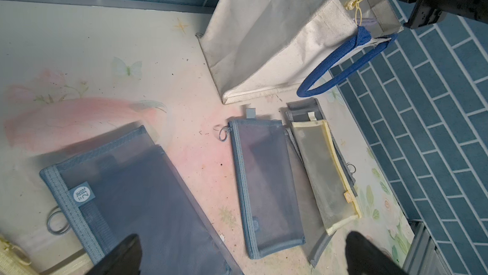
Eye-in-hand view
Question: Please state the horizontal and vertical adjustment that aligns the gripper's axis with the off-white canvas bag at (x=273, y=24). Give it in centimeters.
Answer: It's 4.6 cm to the right and 6.4 cm up in the gripper's frame.

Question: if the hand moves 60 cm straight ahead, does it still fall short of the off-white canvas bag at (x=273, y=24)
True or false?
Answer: false

